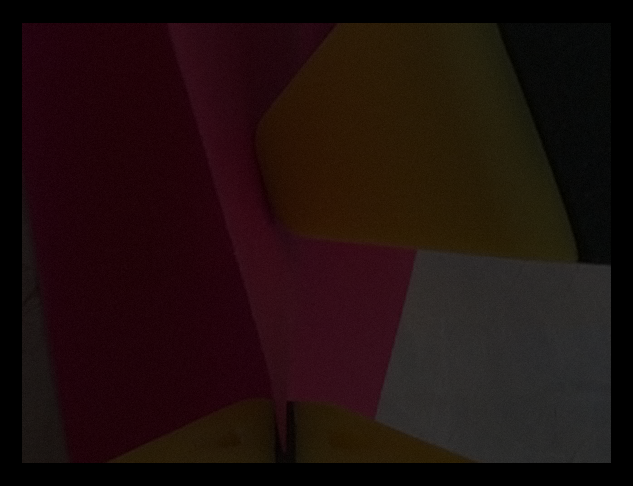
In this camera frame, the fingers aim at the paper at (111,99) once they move up.
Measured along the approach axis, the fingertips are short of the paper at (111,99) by three centimetres.
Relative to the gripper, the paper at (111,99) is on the left.
